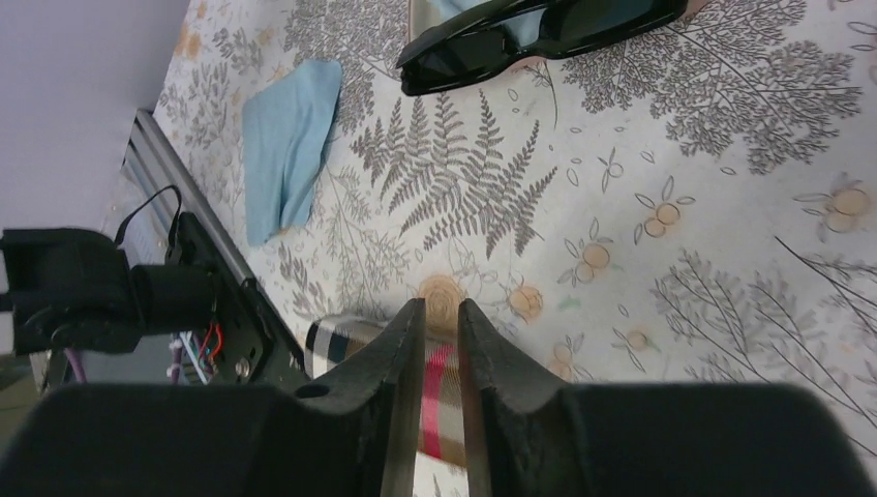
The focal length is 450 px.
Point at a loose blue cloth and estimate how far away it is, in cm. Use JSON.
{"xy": [284, 144], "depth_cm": 36.6}
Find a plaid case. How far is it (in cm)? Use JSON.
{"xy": [440, 383], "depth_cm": 22.1}
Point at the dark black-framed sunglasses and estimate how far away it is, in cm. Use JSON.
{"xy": [605, 25], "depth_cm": 20.4}
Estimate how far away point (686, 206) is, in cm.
19.3
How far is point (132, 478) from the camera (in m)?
0.03
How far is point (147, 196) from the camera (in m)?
0.53
